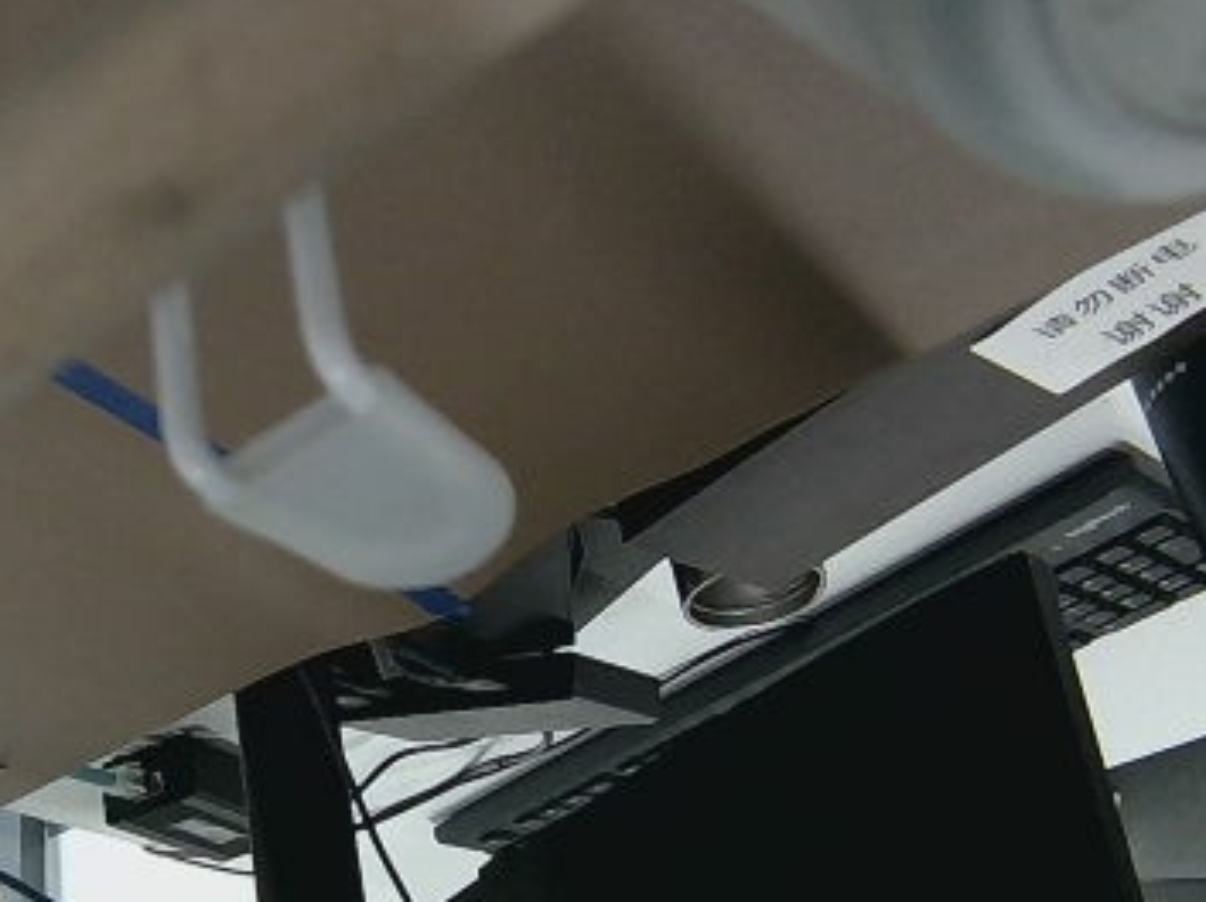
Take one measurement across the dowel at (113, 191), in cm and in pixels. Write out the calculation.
True size ≈ 1.1 cm
Opposite edges: (36, 83), (175, 278)
Apparent size = sqrt((175 - 36)^2 + (278 - 83)^2) = 239 px
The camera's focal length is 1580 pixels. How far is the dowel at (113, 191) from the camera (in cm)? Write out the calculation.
Depth = focal length * true size / apparent size = 1580 * 1.1 / 239 = 7.3 cm
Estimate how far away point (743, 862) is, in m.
0.501
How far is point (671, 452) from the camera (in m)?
0.425
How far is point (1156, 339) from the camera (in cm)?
47.2
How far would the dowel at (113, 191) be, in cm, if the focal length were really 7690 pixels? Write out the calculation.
Depth = focal length * true size / apparent size = 7690 * 1.1 / 239 = 35.4 cm
